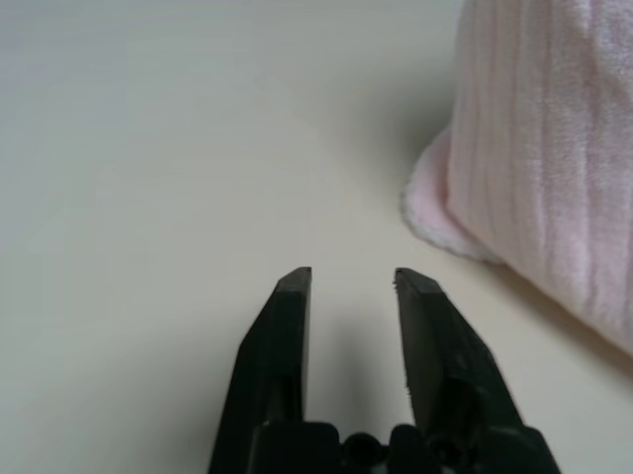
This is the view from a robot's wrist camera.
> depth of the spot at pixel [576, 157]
14.1 cm
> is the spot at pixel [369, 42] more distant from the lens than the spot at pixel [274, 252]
yes
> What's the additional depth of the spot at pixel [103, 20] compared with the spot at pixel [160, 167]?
12.3 cm
